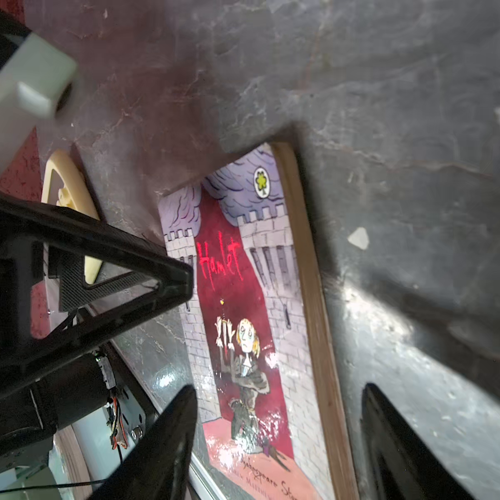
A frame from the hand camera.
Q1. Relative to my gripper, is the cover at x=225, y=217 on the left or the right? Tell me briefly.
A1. Left!

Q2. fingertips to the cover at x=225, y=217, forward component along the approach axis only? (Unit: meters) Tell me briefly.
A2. Estimated 0.085 m.

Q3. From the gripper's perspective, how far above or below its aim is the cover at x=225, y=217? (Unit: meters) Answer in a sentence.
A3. The cover at x=225, y=217 is 0.029 m up.

